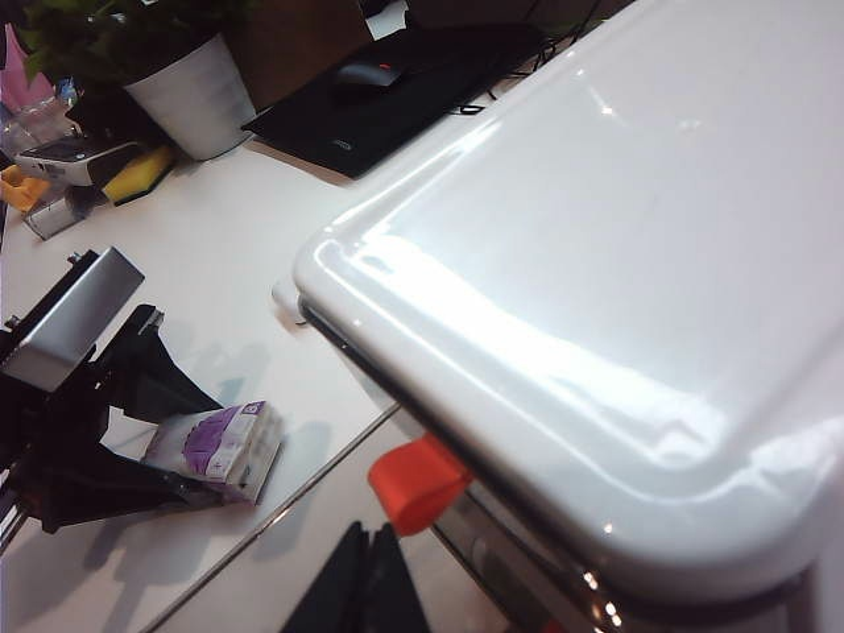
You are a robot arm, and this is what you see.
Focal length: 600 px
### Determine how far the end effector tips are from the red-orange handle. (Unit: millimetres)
About 28 mm straight-line.

